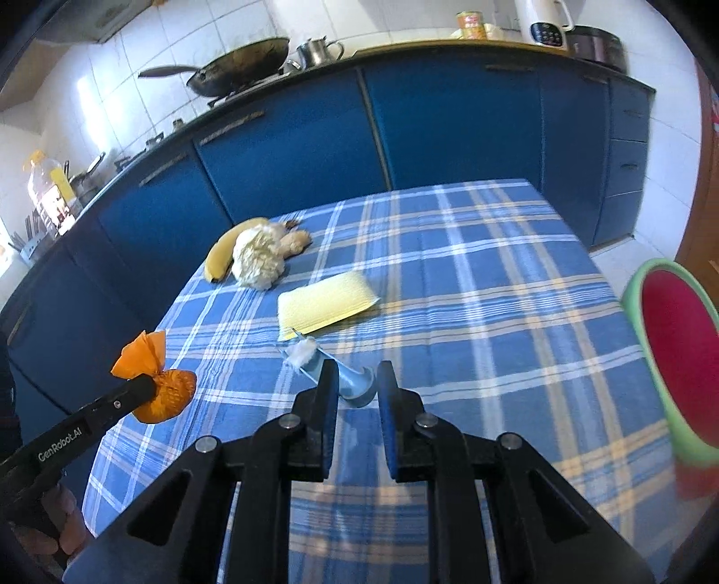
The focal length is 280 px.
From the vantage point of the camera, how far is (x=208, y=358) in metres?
0.25

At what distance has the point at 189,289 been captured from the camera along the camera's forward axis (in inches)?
14.86

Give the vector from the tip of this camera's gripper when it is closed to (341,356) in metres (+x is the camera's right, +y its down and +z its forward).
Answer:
(-0.014, 0.010, 0.085)

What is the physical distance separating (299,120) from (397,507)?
61.3 cm

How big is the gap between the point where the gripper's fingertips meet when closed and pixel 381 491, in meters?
0.08

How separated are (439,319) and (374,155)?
0.47 m

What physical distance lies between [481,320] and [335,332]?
12.2cm

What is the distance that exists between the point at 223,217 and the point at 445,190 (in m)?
0.49

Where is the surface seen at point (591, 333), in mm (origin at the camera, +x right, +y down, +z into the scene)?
(182, 28, 157)

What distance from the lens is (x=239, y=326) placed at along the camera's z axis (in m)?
0.28

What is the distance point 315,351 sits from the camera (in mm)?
150

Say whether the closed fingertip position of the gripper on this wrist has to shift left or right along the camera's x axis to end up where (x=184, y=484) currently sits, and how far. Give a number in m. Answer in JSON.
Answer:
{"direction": "left", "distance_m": 0.045}

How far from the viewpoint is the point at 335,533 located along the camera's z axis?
0.12 metres

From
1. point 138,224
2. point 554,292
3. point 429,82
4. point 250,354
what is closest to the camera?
point 554,292

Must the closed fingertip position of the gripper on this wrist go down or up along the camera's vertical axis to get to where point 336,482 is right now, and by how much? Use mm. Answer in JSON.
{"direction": "down", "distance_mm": 78}

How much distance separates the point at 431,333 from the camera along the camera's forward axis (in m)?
0.21

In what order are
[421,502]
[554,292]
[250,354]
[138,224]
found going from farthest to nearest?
[138,224]
[250,354]
[554,292]
[421,502]

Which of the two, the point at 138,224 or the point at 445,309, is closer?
the point at 445,309

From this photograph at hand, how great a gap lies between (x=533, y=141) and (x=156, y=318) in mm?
1253

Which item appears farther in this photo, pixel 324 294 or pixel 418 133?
pixel 418 133

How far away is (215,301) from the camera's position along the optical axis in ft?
1.07

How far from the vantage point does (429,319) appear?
0.713ft

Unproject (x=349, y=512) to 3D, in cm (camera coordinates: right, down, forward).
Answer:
(-0.5, 12.7, 12.7)

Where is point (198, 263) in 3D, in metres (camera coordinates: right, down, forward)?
(-0.420, -0.091, 0.642)

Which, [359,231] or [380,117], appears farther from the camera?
[380,117]

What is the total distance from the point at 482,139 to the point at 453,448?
69.6 cm

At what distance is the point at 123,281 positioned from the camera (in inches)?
24.41
